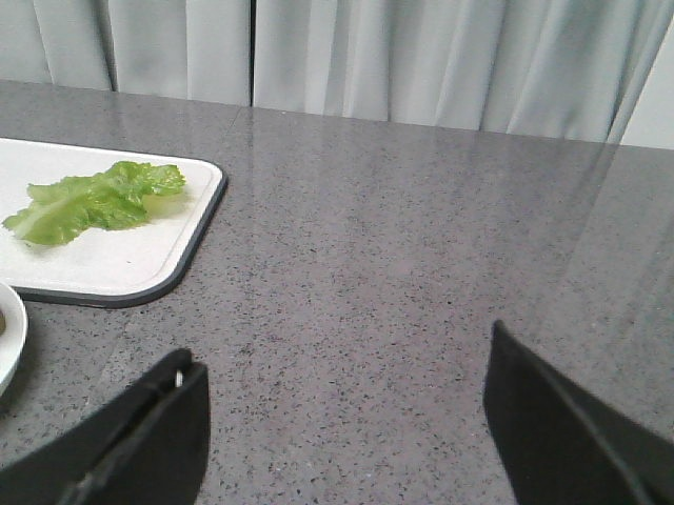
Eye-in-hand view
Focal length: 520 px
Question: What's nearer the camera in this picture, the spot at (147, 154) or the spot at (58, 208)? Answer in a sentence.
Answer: Between the spot at (58, 208) and the spot at (147, 154), the nearer to the camera turns out to be the spot at (58, 208).

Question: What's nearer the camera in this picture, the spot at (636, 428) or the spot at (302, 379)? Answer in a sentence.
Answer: Between the spot at (302, 379) and the spot at (636, 428), the nearer to the camera turns out to be the spot at (636, 428).

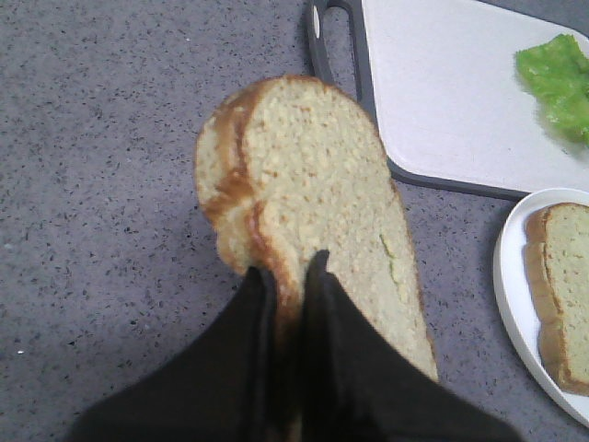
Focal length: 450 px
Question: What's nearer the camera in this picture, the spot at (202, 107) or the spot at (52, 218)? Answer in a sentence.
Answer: Between the spot at (52, 218) and the spot at (202, 107), the nearer to the camera turns out to be the spot at (52, 218).

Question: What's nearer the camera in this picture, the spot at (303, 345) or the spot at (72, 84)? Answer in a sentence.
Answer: Between the spot at (72, 84) and the spot at (303, 345), the nearer to the camera turns out to be the spot at (303, 345).

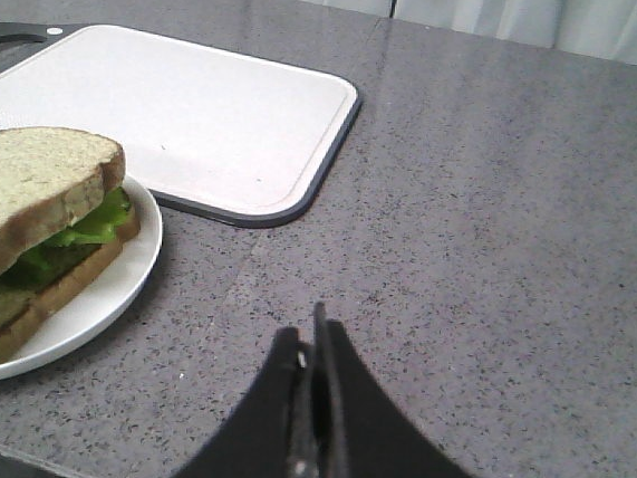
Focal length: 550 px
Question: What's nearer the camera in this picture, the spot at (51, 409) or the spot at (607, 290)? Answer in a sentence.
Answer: Between the spot at (607, 290) and the spot at (51, 409), the nearer to the camera turns out to be the spot at (51, 409).

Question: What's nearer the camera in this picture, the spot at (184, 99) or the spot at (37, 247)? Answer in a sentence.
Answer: Between the spot at (37, 247) and the spot at (184, 99), the nearer to the camera turns out to be the spot at (37, 247).

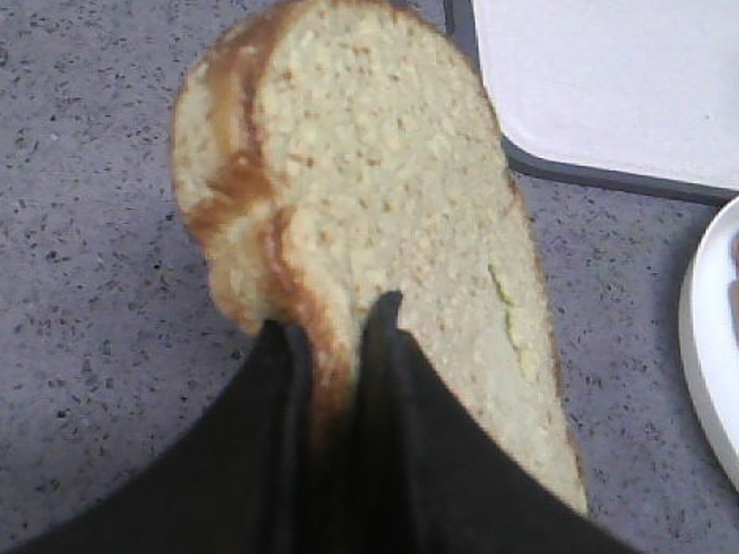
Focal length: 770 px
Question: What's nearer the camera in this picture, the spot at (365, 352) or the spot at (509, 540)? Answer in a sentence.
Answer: Between the spot at (509, 540) and the spot at (365, 352), the nearer to the camera turns out to be the spot at (509, 540).

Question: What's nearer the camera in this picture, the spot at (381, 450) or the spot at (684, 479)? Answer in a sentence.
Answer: Between the spot at (684, 479) and the spot at (381, 450), the nearer to the camera turns out to be the spot at (381, 450).

